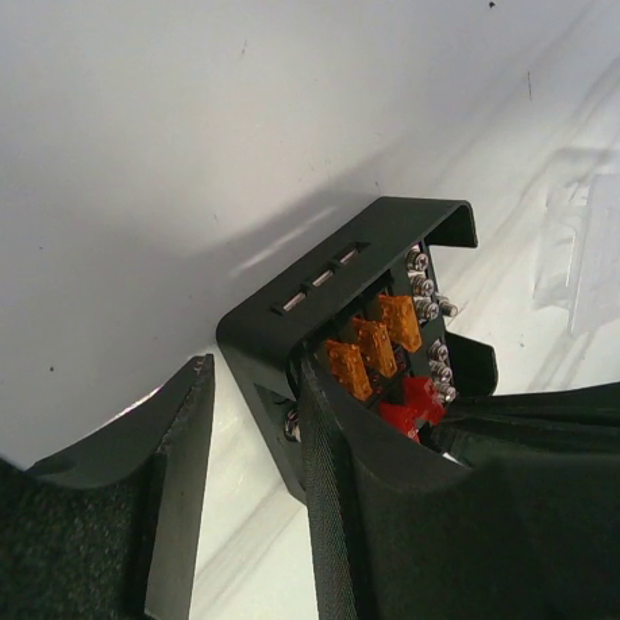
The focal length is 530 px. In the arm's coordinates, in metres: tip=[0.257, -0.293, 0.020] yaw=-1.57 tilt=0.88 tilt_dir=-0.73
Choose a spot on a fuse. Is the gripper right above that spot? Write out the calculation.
Fuse: pixel (373, 339)
Going straight down, the gripper lands at: (233, 361)
Error right in the picture ≈ 0.038 m
Error up in the picture ≈ 0.003 m
Picture right, in the arm's axes = (cos(yaw), sin(yaw)) = (cos(-1.57), sin(-1.57)) = (0.001, -1.000)
Picture up, in the arm's axes = (-sin(yaw), cos(yaw)) = (1.000, 0.001)
Move = error right × picture right + error up × picture up = 0.038 × (0.001, -1.000) + 0.003 × (1.000, 0.001) = (0.003, -0.038) m
Target = tip + move = (0.257, -0.293) + (0.003, -0.038) = (0.260, -0.331) m
Distance to move = √(0.003² + (-0.038)²) = 0.038 m
Lined up (within 0.02 m)? 0.038 ≥ 0.02, so no
